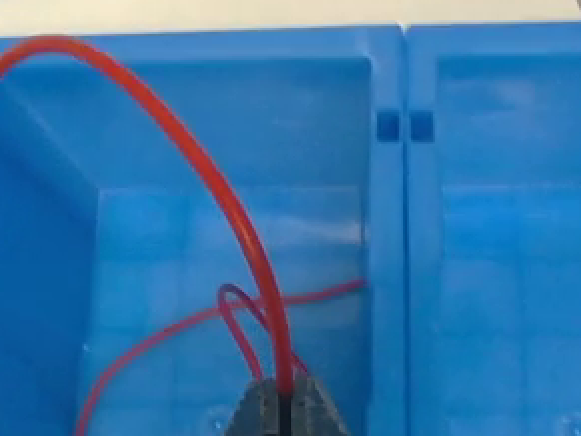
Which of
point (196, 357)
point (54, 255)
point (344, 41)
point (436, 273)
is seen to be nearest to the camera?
point (436, 273)

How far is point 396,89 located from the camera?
256 mm

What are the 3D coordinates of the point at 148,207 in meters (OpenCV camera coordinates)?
(-0.066, -0.005, 0.367)

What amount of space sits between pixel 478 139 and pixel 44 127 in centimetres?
17.0

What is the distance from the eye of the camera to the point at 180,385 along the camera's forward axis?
0.338 meters

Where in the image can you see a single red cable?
[196,153]

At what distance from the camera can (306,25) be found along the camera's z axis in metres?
0.399

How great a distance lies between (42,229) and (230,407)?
4.26 inches

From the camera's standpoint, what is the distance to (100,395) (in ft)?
1.116

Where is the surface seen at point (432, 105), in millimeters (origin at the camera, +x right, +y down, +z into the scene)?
(45, -36, 254)

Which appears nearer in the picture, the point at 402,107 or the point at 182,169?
the point at 402,107

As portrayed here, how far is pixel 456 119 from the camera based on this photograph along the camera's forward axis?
0.975ft

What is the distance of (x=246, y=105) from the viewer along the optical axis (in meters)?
0.291

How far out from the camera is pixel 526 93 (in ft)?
0.916

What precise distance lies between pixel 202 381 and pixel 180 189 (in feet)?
0.293

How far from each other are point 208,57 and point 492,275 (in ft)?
0.523

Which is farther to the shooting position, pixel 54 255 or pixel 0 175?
pixel 54 255

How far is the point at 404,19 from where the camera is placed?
395mm
